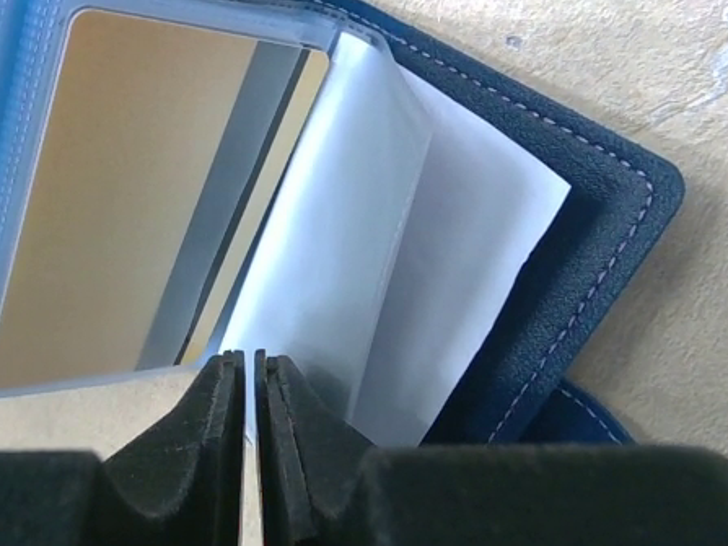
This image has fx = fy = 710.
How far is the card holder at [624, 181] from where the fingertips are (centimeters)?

Approximately 7.7 cm

